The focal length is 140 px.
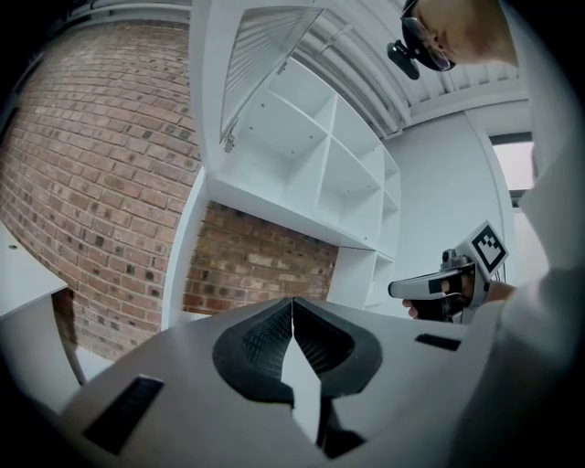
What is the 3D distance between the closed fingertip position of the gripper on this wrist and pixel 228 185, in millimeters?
266

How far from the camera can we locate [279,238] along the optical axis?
26.13 inches

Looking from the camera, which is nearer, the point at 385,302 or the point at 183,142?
the point at 183,142

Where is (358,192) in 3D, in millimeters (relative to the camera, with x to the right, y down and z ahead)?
(382, -227, 726)

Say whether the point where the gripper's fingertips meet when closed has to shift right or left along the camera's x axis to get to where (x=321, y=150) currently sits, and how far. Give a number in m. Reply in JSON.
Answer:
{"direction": "right", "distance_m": 0.094}

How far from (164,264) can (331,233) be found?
64.4 centimetres

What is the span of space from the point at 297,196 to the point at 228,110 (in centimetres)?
33.2

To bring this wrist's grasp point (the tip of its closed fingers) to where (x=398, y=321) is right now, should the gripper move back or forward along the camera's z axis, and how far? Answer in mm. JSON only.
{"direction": "back", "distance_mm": 52}

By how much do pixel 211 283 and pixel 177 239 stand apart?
1.236 ft

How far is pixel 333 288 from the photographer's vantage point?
2.345 feet

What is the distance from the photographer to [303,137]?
45.8cm

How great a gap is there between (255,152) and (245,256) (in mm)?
449

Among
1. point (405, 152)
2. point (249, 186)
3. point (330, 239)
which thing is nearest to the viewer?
point (249, 186)

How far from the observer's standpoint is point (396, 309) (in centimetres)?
62.6

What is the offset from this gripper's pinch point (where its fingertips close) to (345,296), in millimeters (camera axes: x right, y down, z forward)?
(264, 276, 531)

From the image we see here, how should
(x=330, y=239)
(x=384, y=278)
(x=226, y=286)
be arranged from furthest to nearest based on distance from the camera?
1. (x=384, y=278)
2. (x=330, y=239)
3. (x=226, y=286)

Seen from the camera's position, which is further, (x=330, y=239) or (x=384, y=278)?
(x=384, y=278)

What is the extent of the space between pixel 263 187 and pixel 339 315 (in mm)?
551

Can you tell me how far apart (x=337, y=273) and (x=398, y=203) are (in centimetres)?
62.0

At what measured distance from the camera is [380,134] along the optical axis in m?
1.192

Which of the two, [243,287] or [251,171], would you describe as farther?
[243,287]

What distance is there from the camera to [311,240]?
77.0 cm

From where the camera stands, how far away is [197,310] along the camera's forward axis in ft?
1.546

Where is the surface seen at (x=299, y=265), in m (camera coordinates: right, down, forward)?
(0.042, 0.181, 0.733)

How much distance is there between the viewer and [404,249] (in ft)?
3.075

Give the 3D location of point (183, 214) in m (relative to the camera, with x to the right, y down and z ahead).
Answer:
(-0.202, -0.033, 0.218)

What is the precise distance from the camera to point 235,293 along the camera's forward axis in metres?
0.558
